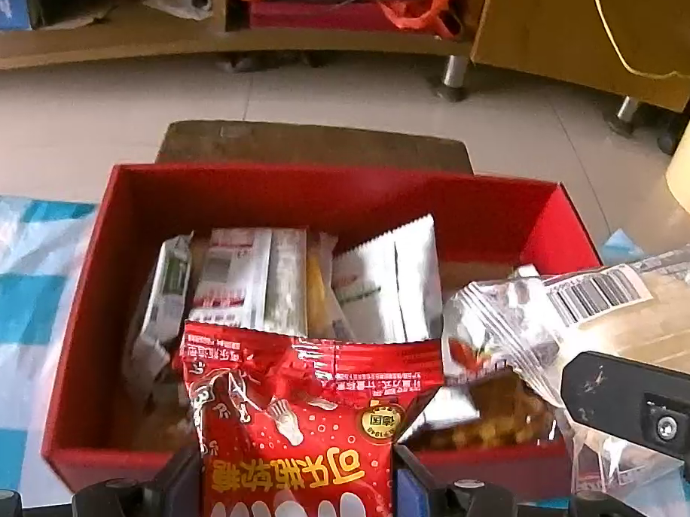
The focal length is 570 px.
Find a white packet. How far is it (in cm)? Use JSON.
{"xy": [155, 327], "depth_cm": 25.6}
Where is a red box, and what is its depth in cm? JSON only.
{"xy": [486, 219], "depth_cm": 35.3}
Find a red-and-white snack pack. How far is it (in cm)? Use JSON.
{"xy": [297, 423], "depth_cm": 14.5}
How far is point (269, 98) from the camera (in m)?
0.904
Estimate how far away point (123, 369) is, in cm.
28.3
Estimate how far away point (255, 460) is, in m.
0.142
